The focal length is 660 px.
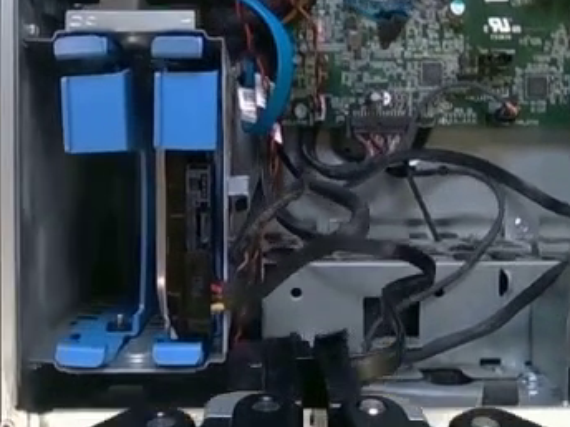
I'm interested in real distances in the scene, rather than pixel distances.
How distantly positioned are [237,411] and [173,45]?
0.138 metres

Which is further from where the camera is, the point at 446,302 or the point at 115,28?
the point at 446,302

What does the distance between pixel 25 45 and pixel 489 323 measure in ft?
0.684

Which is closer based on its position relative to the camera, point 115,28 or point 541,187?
point 115,28

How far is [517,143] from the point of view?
375 millimetres

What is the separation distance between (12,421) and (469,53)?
0.932 feet

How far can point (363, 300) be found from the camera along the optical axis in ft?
0.935

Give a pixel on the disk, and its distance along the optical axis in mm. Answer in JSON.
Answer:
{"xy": [198, 214], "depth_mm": 225}

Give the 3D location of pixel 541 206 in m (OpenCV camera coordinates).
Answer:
(0.138, -0.004, 0.362)

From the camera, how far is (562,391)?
253mm

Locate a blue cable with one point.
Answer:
[254, 7]

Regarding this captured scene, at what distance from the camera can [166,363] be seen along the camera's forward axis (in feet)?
0.715

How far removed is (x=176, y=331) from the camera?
228 millimetres

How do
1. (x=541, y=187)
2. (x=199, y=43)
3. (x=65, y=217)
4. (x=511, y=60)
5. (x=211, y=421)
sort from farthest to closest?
(x=541, y=187) → (x=511, y=60) → (x=65, y=217) → (x=199, y=43) → (x=211, y=421)

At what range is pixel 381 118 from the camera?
13.87 inches

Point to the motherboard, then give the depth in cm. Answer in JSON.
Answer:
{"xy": [466, 7], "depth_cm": 35.5}

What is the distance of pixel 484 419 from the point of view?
0.104 metres

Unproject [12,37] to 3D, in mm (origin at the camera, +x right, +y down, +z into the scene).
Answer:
(-87, -56, 201)

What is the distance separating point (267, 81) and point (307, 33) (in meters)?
0.069

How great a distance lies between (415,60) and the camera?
0.355m
